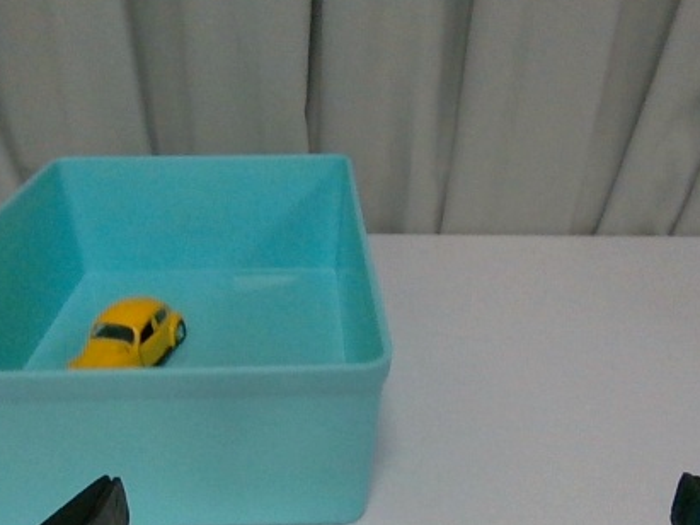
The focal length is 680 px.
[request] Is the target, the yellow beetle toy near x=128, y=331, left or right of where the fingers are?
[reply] The yellow beetle toy near x=128, y=331? left.
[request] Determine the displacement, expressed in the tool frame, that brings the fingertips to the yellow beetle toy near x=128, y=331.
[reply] You'd move 0.138 m left, 0.147 m down and 0.307 m forward.
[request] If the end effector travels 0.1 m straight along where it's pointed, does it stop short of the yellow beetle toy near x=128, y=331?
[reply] yes
